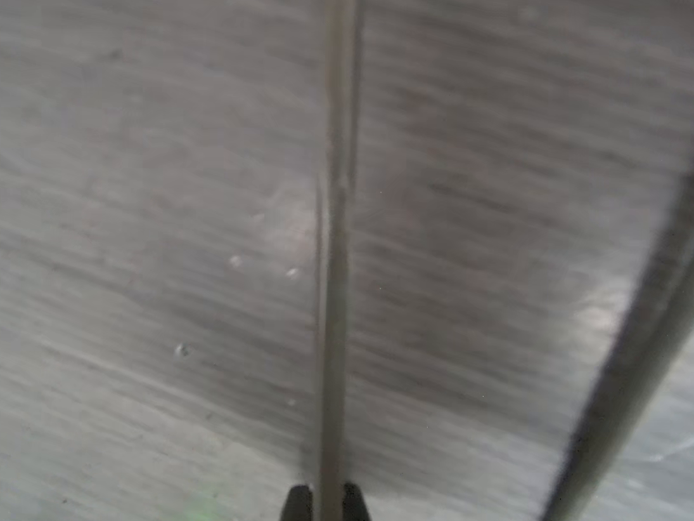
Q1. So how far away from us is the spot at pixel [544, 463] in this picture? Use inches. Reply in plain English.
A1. The range from the camera to the spot at pixel [544, 463] is 3.2in.

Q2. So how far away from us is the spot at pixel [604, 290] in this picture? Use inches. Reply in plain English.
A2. The range from the camera to the spot at pixel [604, 290] is 2.6in.

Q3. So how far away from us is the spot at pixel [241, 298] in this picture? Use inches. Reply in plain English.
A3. The range from the camera to the spot at pixel [241, 298] is 3.1in.

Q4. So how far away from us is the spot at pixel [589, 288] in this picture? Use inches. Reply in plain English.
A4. The range from the camera to the spot at pixel [589, 288] is 2.6in.

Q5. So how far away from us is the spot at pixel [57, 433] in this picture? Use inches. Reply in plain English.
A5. The range from the camera to the spot at pixel [57, 433] is 4.3in.

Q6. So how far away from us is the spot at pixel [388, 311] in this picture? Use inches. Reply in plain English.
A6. The range from the camera to the spot at pixel [388, 311] is 2.9in.

